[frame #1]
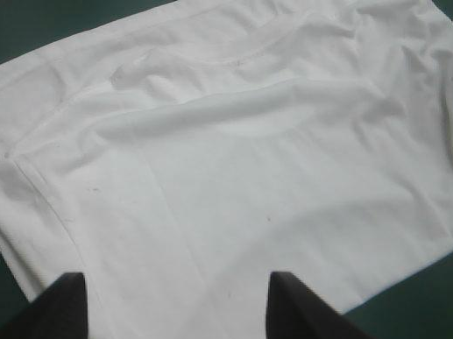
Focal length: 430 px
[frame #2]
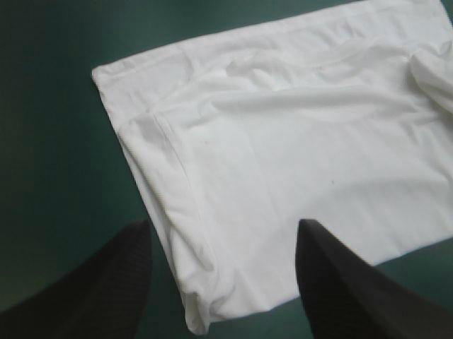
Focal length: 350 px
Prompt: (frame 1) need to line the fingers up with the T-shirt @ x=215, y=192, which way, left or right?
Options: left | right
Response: right

